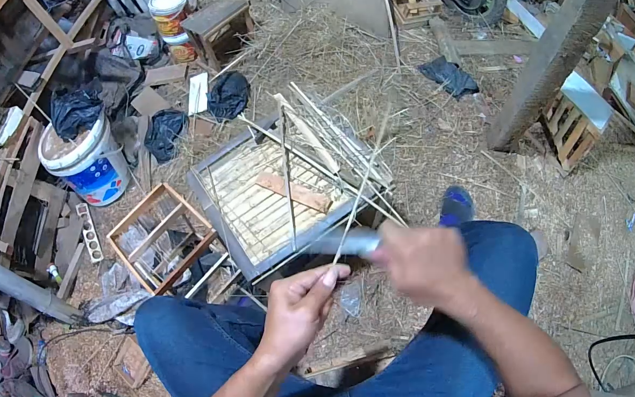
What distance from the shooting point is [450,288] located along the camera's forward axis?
355mm

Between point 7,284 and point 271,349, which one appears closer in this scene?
point 271,349

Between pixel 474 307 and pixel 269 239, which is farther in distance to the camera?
pixel 269 239

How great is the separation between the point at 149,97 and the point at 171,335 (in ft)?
4.055

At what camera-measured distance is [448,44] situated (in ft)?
4.133

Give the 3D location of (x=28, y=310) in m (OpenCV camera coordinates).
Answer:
(-1.242, 0.498, 0.967)

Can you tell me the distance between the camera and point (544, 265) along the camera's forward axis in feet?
2.976

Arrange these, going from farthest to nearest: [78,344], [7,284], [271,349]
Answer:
[78,344] > [7,284] > [271,349]

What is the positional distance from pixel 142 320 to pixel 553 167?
1357 millimetres

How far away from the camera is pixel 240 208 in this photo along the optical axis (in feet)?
2.505

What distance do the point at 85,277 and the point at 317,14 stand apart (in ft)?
4.866

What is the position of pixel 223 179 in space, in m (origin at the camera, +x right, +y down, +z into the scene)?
(-0.232, -0.047, 0.795)

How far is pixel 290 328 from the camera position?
34.0cm

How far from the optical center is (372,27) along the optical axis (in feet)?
4.542

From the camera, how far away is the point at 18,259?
105.3 cm

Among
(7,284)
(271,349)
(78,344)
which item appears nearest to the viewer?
(271,349)

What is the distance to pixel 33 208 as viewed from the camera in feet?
3.531

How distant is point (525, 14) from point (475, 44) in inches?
14.62

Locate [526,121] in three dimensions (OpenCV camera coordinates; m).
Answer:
(0.638, -0.228, 0.841)

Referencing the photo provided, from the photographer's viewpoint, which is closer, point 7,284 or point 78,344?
point 7,284

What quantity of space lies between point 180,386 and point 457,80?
1350 mm

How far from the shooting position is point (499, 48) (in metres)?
1.315

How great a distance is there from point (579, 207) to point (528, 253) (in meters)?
0.774
